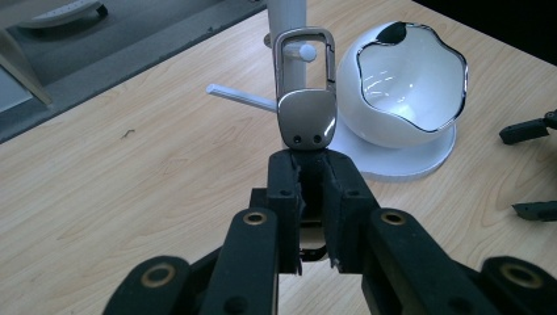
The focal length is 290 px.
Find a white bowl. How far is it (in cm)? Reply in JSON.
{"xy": [402, 72], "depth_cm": 34.1}
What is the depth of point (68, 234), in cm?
30.5
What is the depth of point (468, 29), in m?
0.461
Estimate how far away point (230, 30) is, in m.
0.488
